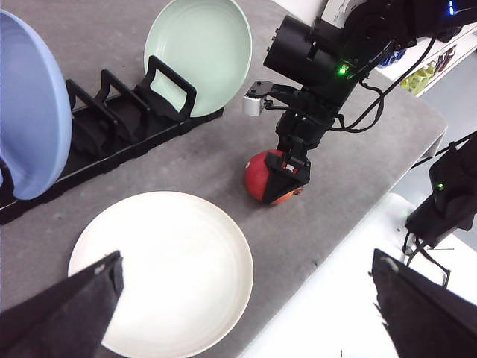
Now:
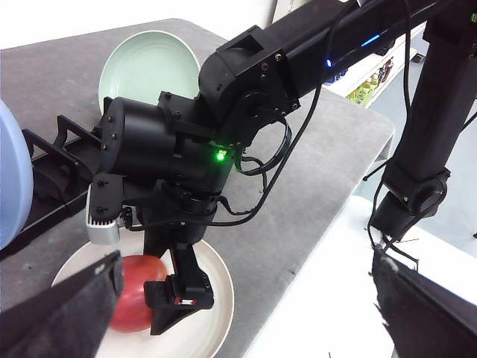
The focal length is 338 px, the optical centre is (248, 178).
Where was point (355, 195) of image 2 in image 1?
[393, 193]
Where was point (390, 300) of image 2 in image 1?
on the gripper
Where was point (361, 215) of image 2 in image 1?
[396, 214]
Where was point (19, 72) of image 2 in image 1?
[69, 19]
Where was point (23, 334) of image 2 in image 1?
on the gripper
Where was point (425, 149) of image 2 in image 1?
out of view
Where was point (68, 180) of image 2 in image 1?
[106, 137]
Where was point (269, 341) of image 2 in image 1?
[281, 329]
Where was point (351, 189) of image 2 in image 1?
[390, 185]
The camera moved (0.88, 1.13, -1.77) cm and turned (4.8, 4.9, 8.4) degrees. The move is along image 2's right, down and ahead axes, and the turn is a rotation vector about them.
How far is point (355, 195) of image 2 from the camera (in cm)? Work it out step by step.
In image 1: (393, 193)
Lens distortion: small
With the camera's turn undone = (393, 193) rotated by (-4.8, -4.9, -8.4) degrees = (363, 202)
Disparity in x = 363 − 355 = 8 px, too small to triangulate
Depth by eye ≈ 67.6 cm
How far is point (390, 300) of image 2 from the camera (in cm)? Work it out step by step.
In image 1: it moves with the camera, so can't triangulate
Depth by eye ≈ 10.6 cm
